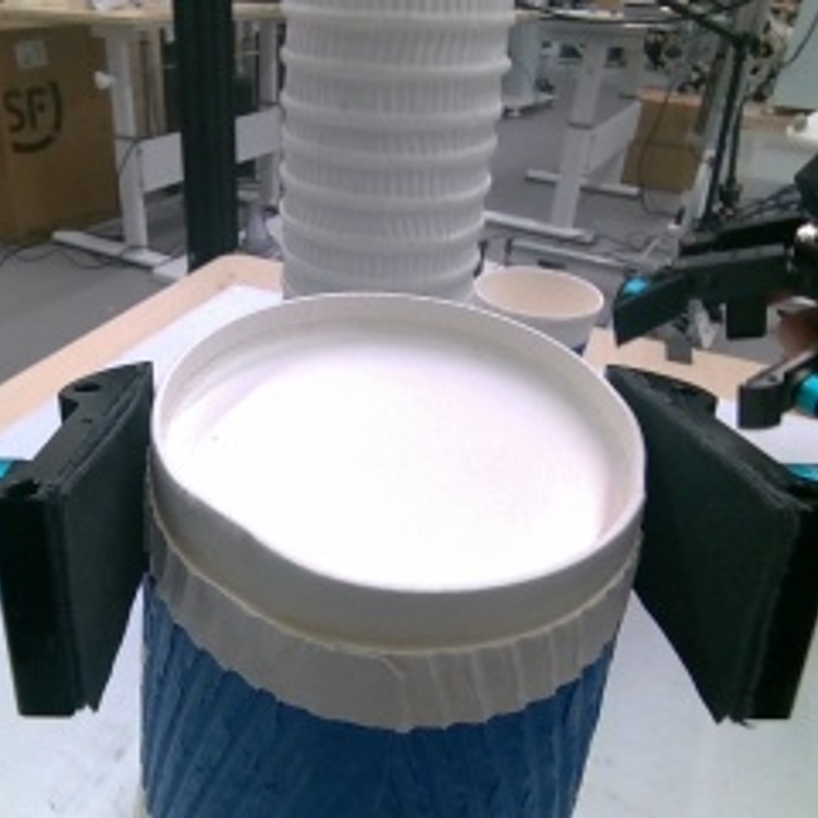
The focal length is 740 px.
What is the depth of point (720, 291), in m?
0.352
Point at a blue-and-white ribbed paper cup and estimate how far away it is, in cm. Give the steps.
Pixel: (397, 458)
Edge pixels: (150, 552), (630, 565)
Span in the image = sqrt((630 - 150)**2 + (565 - 552)**2) = 480 px
Physical span ~ 5.4 cm
Distance = focal length * physical span / span in the image = 740 * 5.4 / 480 = 8.3 cm
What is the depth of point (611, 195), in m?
3.195
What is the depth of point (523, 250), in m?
2.512
